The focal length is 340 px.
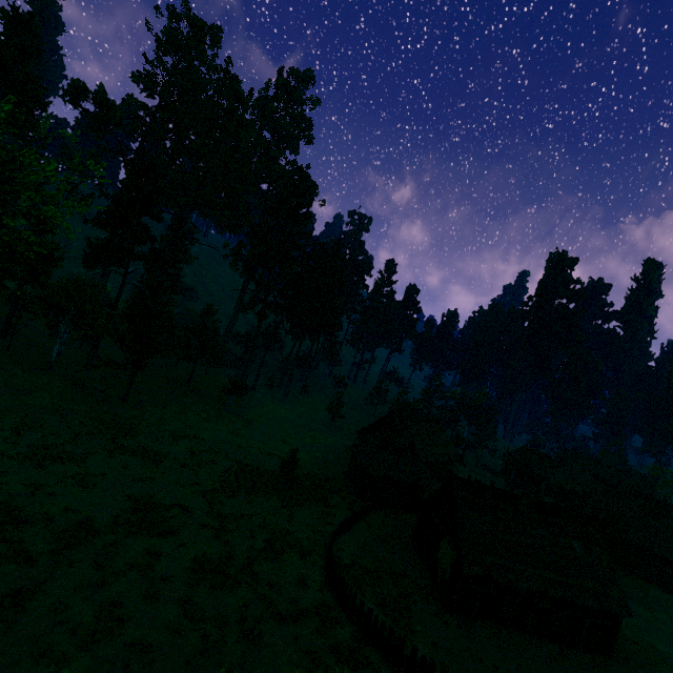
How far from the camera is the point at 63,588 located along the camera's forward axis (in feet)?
48.5

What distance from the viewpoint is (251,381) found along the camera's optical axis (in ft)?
205

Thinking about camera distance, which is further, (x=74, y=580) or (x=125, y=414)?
(x=125, y=414)

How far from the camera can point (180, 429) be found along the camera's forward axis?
36.4m

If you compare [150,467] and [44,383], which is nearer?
[150,467]

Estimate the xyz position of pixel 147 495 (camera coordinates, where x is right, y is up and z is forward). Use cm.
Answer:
(-1330, -1122, 2370)

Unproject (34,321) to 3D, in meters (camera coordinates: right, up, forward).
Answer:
(-46.33, 2.34, 51.56)

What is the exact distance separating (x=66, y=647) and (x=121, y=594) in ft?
9.49

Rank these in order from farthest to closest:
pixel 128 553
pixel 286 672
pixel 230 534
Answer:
1. pixel 230 534
2. pixel 128 553
3. pixel 286 672

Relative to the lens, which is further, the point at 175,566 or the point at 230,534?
the point at 230,534

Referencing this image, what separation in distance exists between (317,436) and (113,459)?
2530cm

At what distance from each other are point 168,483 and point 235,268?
114ft

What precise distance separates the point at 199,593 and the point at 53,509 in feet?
33.5

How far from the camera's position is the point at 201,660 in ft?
43.9

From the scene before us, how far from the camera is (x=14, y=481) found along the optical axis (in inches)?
808

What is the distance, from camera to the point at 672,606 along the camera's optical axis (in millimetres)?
31438

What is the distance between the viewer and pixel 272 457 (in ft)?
119

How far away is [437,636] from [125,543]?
63.1 feet

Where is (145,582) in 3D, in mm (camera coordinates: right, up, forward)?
(-9359, -12040, 16500)

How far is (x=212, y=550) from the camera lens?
20219 mm

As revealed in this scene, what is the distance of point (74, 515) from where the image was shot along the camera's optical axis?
19.5 meters

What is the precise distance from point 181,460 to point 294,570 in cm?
1527

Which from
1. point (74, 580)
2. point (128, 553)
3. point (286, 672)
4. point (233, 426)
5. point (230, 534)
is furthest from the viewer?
point (233, 426)
